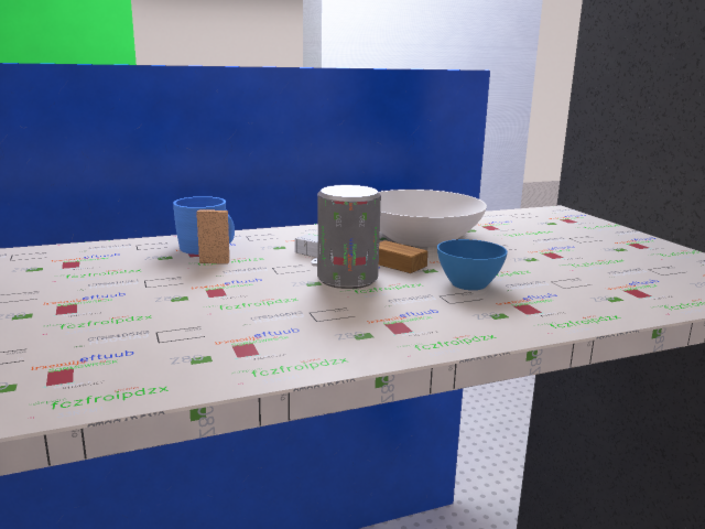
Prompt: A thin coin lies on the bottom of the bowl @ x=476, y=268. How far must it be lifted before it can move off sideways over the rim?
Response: Approx. 1.4 in

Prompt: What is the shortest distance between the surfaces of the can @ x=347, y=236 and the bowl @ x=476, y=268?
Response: Approx. 2.7 in

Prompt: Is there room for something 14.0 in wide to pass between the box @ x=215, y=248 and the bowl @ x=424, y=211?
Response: No

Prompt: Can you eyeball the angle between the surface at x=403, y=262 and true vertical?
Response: Approx. 0°

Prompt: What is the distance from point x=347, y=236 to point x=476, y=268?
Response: Approx. 5.9 in

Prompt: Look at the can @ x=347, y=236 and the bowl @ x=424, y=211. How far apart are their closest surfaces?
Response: Approx. 3.6 in

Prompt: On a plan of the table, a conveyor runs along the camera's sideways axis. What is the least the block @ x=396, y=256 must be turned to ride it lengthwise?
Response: Approx. 39°

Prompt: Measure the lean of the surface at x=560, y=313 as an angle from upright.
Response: Approx. 90°

